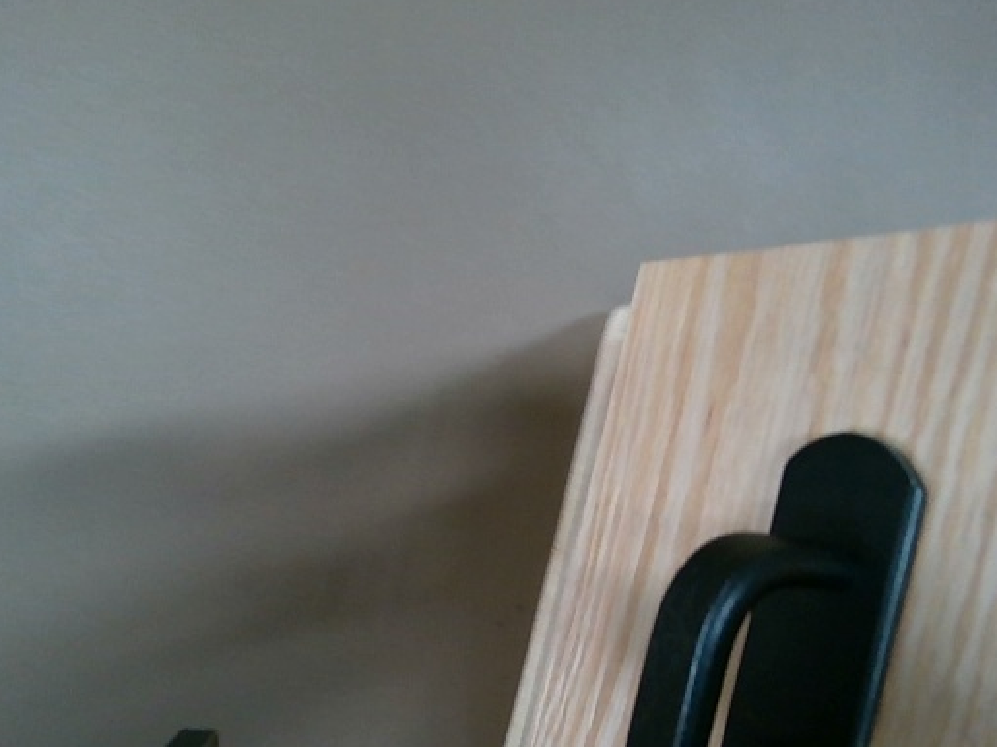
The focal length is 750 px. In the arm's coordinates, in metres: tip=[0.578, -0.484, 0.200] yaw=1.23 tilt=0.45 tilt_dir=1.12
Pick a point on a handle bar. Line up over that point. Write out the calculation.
Handle bar: pixel (689, 709)
Spot straight below the gripper: (268, 498)
Gap right in the picture ≈ 0.029 m
Gap up in the picture ≈ 0.017 m (as if seen from straight overhead; perspective puts the point's pixel below the landing spot)
Picture right, in the arm's axes = (cos(yaw), sin(yaw)) = (cos(1.23), sin(1.23)) = (0.334, 0.942)
Picture up, in the arm's axes = (-sin(yaw), cos(yaw)) = (-0.942, 0.334)
Move = gap right × picture right + gap up × picture up = 0.029 × (0.334, 0.942) + 0.017 × (-0.942, 0.334) = (-0.006, 0.033) m
Goal = tip + move = (0.578, -0.484) + (-0.006, 0.033) = (0.572, -0.451) m
Length of the move = √((-0.006)² + 0.033²) = 0.034 m
Already lined up (within 0.02 m)? 0.034 ≥ 0.02, so no
